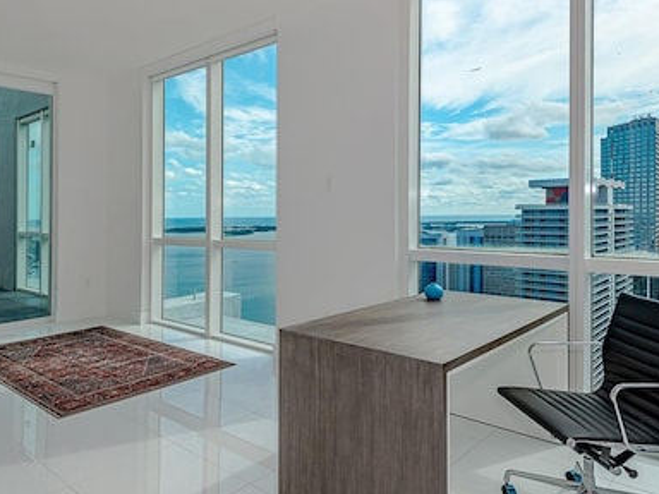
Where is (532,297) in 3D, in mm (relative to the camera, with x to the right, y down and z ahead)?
(1245, 302, 3489)

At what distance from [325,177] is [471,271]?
1.38m

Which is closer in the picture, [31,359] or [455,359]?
[455,359]

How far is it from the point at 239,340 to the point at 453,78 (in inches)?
129

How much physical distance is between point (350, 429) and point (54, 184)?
533 centimetres

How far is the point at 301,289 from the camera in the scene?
15.1 feet

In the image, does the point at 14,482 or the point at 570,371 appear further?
the point at 570,371

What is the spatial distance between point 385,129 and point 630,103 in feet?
5.01

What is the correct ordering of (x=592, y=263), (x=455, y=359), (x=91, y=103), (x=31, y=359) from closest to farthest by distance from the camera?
(x=455, y=359) < (x=592, y=263) < (x=31, y=359) < (x=91, y=103)

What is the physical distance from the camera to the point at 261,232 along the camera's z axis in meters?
5.25

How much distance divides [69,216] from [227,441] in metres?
4.25

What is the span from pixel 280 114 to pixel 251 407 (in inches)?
96.7

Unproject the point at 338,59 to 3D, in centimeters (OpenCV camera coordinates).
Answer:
(7, -151, 421)

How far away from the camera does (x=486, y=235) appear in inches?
146

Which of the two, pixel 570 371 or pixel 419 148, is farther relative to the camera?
pixel 419 148

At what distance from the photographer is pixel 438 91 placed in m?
3.85

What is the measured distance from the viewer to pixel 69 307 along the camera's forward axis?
631 centimetres

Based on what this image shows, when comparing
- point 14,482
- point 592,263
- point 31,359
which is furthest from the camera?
point 31,359

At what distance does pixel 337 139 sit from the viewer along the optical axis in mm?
4264

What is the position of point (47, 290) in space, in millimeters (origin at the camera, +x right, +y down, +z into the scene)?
(-3404, 527, 6229)

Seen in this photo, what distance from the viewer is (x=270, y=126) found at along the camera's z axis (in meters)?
5.17

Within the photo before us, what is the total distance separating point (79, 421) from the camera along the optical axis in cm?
344

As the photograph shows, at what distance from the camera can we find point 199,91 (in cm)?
575
